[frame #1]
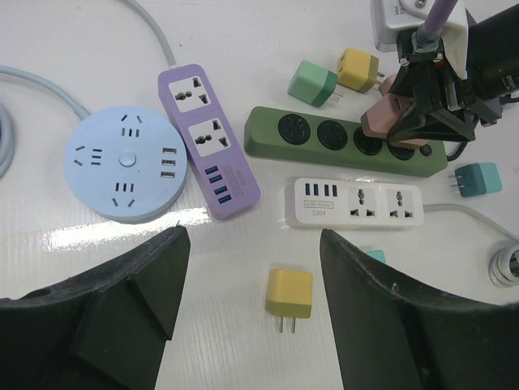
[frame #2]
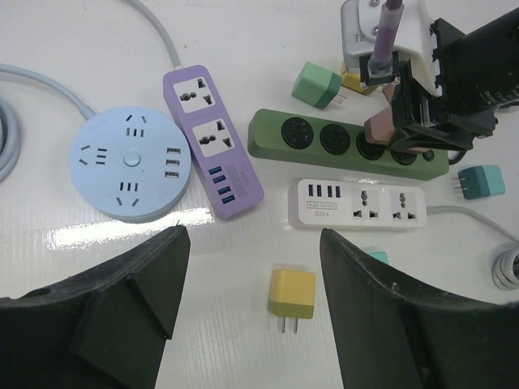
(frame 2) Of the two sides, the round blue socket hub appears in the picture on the left.
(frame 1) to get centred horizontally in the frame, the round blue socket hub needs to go right.
